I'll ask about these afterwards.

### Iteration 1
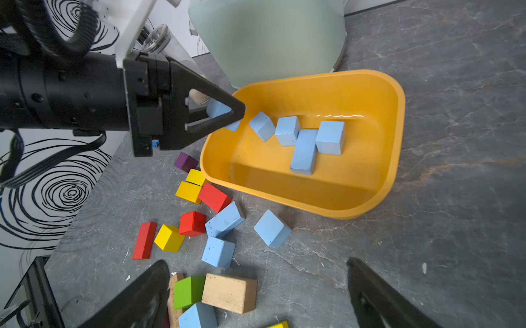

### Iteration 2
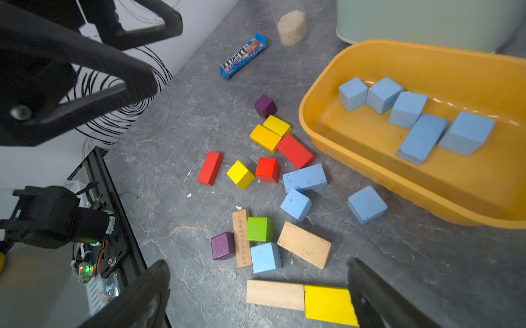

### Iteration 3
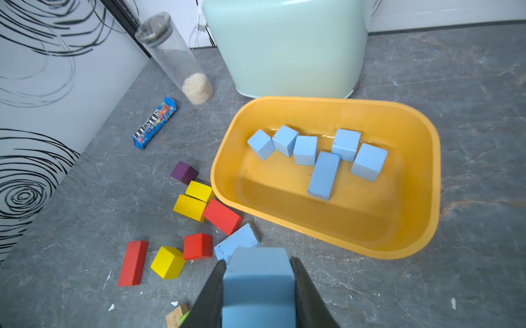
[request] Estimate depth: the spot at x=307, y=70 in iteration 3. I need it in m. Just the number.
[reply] 0.258
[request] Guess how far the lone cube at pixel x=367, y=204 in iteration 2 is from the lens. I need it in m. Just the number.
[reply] 0.214
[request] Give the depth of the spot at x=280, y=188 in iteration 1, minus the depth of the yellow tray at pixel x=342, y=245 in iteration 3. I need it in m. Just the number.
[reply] 0.097
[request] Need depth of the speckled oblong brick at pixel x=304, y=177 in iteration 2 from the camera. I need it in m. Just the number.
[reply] 0.271
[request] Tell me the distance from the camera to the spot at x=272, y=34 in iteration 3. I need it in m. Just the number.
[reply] 0.235
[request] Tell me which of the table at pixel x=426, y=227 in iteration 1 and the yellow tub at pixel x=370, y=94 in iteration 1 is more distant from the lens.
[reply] yellow tub
